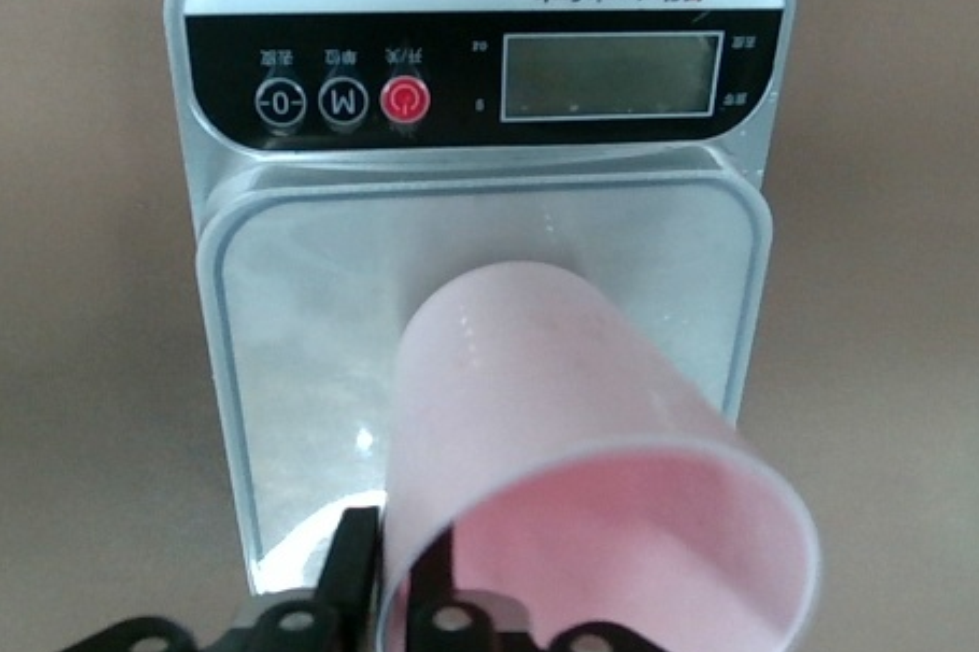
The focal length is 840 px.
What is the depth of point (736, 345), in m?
0.238
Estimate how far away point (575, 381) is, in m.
0.159
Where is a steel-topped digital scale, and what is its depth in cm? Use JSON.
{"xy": [487, 183], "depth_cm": 20.6}
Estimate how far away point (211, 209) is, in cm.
20.7
